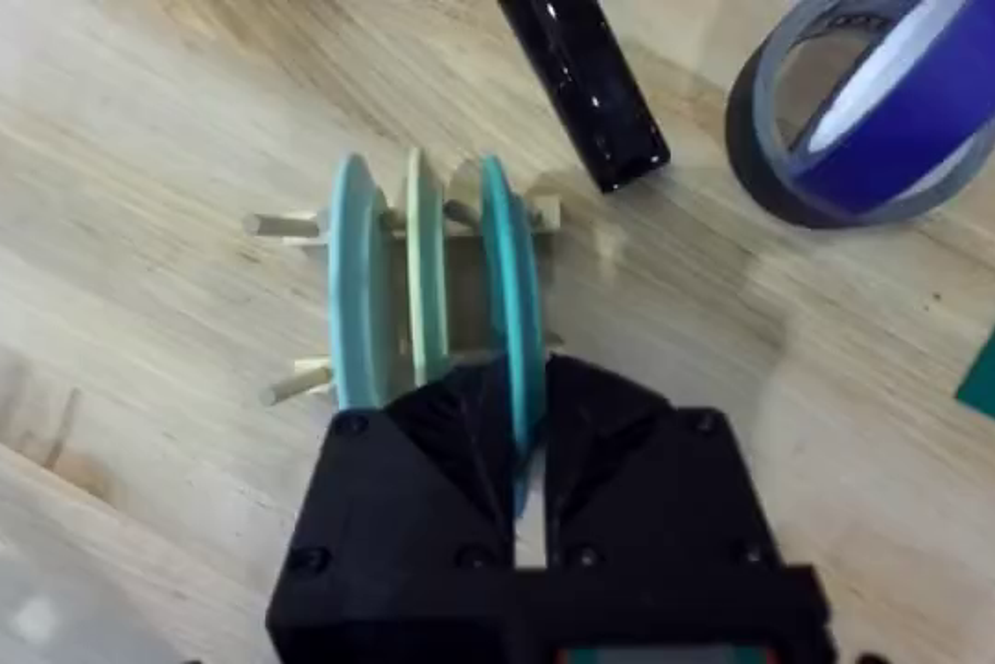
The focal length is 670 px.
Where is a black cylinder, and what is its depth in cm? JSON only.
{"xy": [581, 85], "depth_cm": 27.3}
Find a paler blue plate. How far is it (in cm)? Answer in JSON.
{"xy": [352, 277], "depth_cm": 21.2}
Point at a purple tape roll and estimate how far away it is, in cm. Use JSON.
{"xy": [903, 93], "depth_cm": 18.7}
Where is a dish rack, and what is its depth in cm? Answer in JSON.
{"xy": [295, 225], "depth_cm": 28.7}
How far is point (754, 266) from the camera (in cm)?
30.8
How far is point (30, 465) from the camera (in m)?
0.34
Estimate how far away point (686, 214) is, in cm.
30.8
